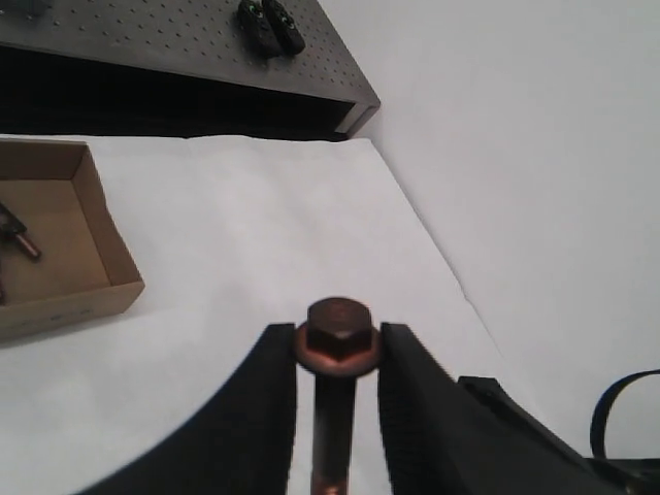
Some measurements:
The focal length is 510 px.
Q: distance camera the spot at 235,191
[A] 311 mm [B] 602 mm [C] 161 mm [D] 1165 mm
A: B
Q: The spot at 235,191 to the spot at 221,288, how far?
[A] 259 mm [B] 136 mm
A: B
Q: What depth does the camera see the spot at 261,300 at?
[A] 538 mm [B] 293 mm
A: A
Q: Is the spot at 437,215 nearer than 500 mm to the camera or not?
[A] No [B] Yes
A: A
